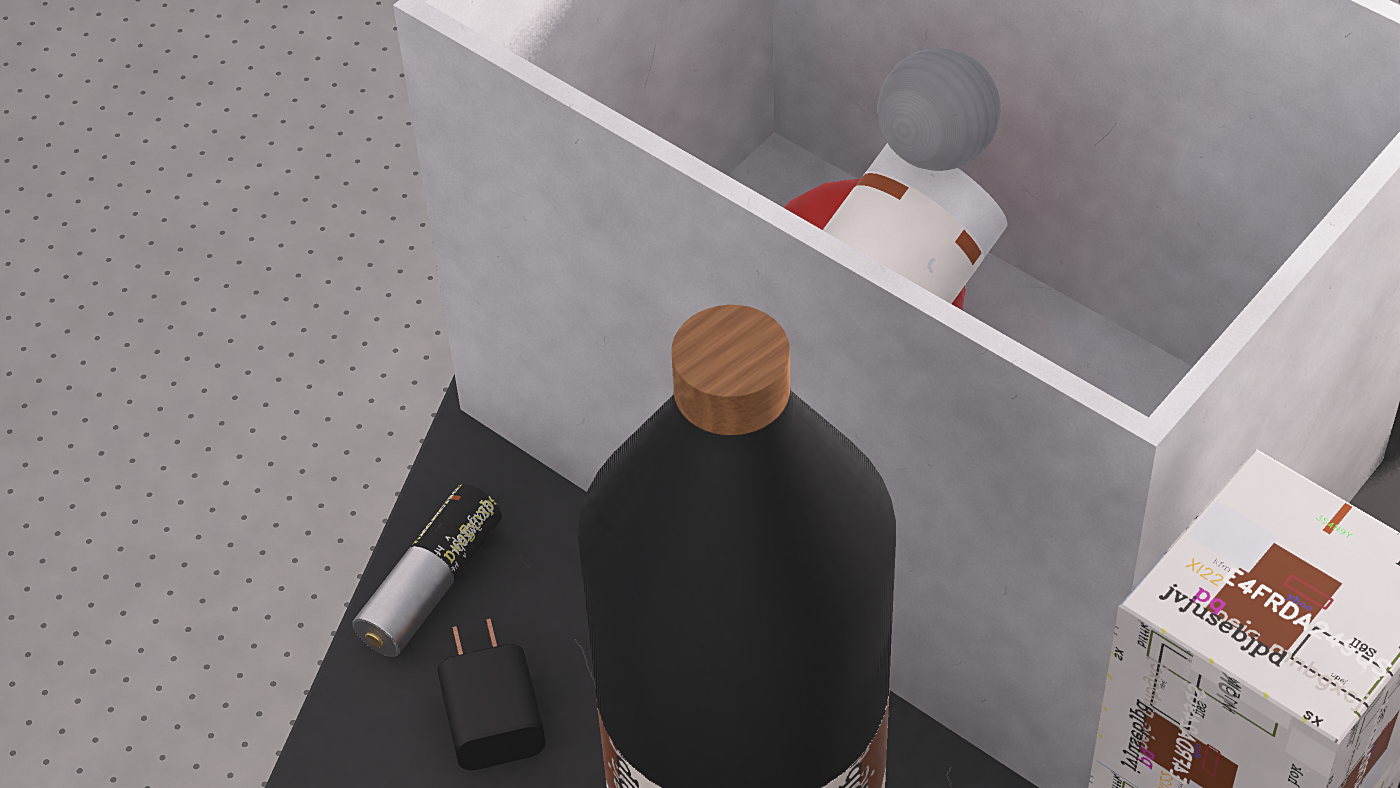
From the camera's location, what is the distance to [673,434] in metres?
0.694

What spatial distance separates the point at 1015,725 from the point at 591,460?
0.195 meters

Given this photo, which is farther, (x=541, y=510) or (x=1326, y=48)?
(x=541, y=510)

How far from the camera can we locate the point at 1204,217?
99.6 centimetres

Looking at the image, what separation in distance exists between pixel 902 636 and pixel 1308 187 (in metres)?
0.215

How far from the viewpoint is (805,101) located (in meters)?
1.116

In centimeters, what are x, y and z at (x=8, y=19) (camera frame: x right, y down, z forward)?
(-62.3, -33.7, 240.7)

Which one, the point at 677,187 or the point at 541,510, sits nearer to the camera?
the point at 677,187

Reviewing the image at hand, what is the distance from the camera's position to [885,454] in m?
0.869

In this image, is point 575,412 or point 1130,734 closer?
point 1130,734

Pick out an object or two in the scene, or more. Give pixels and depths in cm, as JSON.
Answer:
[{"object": "battery", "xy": [427, 570], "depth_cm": 99.0}, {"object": "bottle", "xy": [739, 580], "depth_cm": 70.1}]

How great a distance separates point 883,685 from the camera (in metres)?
0.774

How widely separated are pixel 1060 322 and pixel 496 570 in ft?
0.820

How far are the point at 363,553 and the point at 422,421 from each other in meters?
0.131

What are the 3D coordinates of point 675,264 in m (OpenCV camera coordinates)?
(-0.008, -0.043, 0.878)

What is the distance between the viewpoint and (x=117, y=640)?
1.992 meters

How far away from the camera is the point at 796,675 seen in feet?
2.365

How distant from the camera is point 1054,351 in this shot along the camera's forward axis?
1067mm
